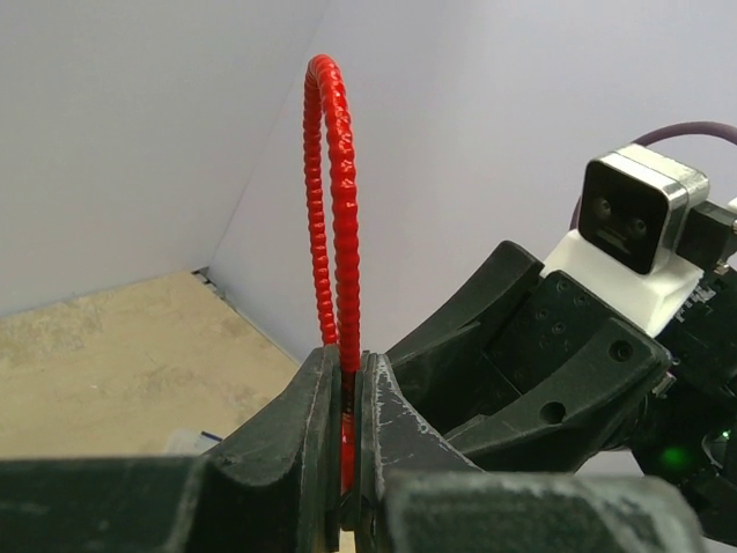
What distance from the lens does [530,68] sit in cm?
64.0

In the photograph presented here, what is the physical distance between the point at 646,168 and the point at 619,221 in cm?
2.3

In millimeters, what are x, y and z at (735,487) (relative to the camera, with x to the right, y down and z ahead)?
(190, 109, 250)

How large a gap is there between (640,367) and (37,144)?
0.585 meters

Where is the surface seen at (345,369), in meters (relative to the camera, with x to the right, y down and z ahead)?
(-0.006, 0.023, 0.125)

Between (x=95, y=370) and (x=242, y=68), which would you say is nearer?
(x=95, y=370)

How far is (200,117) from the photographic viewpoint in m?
0.685

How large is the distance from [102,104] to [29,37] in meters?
0.104

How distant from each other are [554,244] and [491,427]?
1.792 ft

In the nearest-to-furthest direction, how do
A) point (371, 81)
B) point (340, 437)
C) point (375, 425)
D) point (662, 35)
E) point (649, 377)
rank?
1. point (375, 425)
2. point (340, 437)
3. point (649, 377)
4. point (662, 35)
5. point (371, 81)

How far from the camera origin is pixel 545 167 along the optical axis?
2.148 ft

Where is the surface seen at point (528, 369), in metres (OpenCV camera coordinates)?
(0.067, 0.039, 0.207)

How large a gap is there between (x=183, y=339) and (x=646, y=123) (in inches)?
27.14

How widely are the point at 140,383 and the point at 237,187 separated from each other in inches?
14.70

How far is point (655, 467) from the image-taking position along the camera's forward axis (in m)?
0.266

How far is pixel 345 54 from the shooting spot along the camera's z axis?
748 mm

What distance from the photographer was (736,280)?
226 millimetres

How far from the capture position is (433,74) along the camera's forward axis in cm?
69.6

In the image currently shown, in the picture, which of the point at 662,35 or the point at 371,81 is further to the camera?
the point at 371,81

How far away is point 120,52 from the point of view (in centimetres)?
53.0

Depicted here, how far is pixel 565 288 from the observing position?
0.678ft

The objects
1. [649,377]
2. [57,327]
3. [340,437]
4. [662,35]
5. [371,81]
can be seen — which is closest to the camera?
[340,437]

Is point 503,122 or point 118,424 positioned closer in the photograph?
point 118,424
